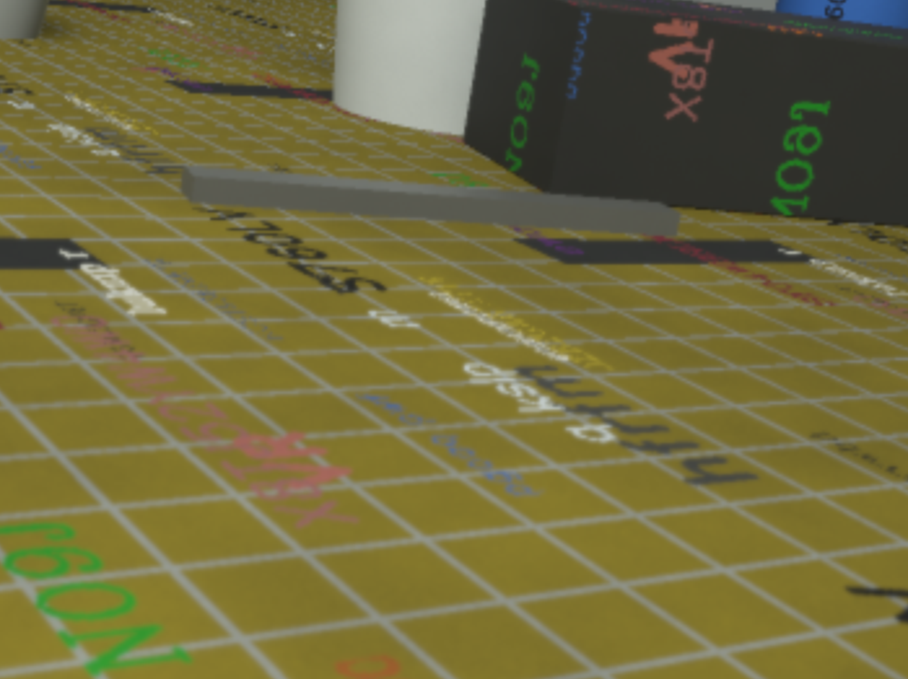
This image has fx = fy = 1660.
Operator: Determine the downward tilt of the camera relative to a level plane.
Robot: 16°
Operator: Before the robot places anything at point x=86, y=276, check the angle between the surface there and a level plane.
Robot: 0°
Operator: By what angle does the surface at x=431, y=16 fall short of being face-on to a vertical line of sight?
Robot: 85°
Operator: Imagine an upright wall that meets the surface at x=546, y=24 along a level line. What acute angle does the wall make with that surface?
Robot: 0°
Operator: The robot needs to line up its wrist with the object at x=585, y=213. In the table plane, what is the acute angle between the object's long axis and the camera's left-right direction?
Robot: 22°
